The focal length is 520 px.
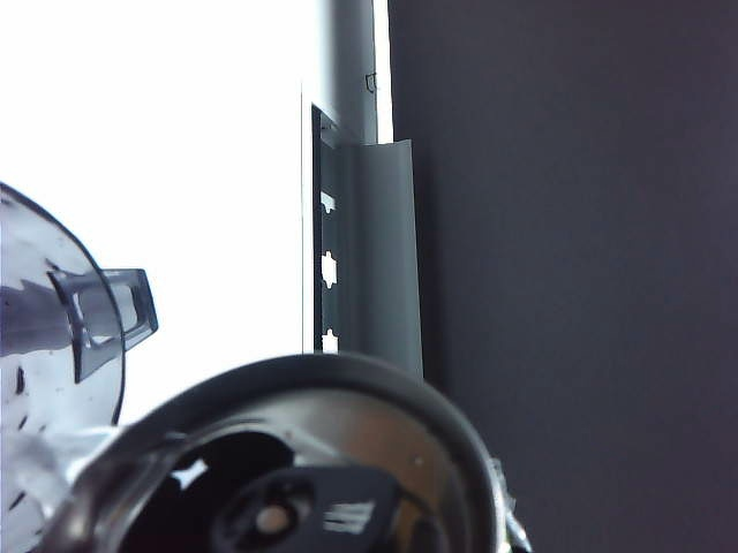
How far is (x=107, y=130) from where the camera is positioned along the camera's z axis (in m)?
0.242

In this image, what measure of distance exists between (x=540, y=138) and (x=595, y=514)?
0.311 meters

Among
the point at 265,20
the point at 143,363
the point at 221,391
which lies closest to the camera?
the point at 221,391

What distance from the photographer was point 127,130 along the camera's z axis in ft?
0.829

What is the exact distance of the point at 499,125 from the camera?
486 mm

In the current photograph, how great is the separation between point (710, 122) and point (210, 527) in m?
0.478

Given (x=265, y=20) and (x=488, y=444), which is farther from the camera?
(x=488, y=444)

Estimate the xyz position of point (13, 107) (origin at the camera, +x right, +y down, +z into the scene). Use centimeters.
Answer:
(-13.9, -6.4, 20.1)

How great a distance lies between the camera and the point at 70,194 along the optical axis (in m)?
0.221

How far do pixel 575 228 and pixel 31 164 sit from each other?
38.4cm

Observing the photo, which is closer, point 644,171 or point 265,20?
point 265,20

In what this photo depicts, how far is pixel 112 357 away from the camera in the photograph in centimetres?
12.6

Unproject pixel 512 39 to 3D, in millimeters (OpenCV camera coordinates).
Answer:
(129, -222, 496)

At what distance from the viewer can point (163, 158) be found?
27.2 cm

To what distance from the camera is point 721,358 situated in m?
0.386

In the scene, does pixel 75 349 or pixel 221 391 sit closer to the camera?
pixel 221 391

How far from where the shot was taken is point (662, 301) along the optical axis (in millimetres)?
407

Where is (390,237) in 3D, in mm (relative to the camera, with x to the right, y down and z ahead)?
(13, -34, 475)

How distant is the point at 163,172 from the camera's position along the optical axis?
0.271 meters

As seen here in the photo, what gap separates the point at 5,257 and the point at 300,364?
0.090 metres

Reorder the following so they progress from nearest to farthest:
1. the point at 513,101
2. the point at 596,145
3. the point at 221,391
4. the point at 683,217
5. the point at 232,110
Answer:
the point at 221,391 < the point at 232,110 < the point at 683,217 < the point at 596,145 < the point at 513,101

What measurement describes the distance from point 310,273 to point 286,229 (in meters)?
0.042

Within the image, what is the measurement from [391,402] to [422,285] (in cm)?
41.0
